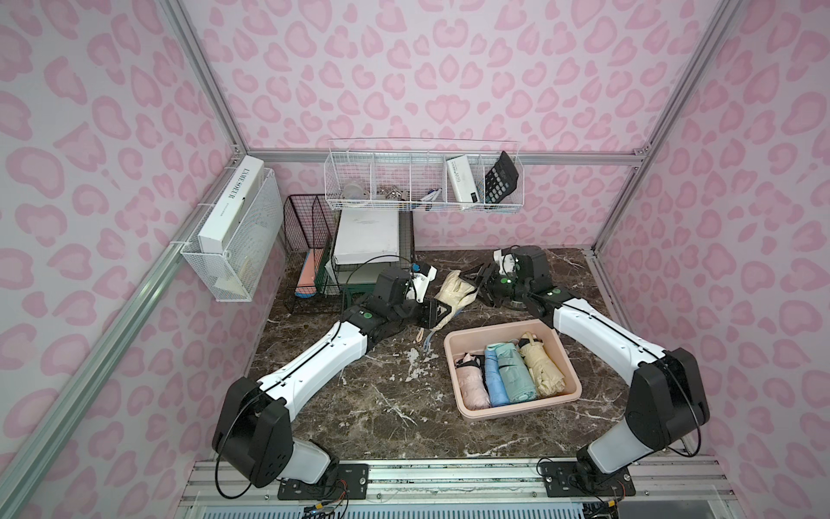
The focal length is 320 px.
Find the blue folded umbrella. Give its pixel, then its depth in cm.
(498, 396), 79.3 cm
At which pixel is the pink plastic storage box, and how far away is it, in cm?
(504, 367), 82.1 cm
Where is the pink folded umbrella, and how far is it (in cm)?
(475, 389), 81.6 cm
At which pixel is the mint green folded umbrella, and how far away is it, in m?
(518, 385), 0.768 m
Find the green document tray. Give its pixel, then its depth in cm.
(365, 276), 62.6 cm
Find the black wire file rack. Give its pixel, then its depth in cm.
(320, 273), 107.6 cm
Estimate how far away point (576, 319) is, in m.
0.57
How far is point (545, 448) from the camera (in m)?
0.80
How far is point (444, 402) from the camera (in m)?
0.87
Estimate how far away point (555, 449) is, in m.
0.80
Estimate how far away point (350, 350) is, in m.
0.54
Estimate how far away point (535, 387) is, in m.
0.77
